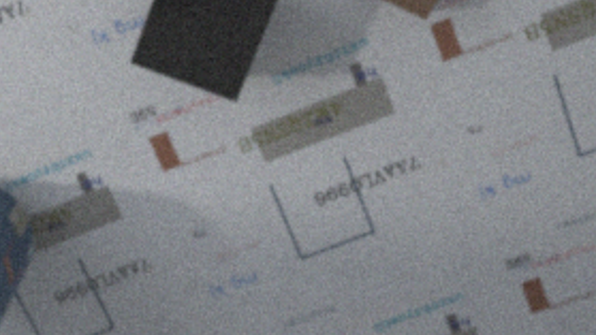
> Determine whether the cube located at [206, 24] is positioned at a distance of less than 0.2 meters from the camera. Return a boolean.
false
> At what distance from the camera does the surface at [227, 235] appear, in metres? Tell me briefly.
About 0.446 meters.
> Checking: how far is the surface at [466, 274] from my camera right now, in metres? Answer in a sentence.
That's 0.470 meters.
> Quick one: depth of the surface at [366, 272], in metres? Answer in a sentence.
The surface at [366, 272] sits about 0.463 meters away.
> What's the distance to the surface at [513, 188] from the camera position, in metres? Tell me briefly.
Somewhere near 0.454 meters.
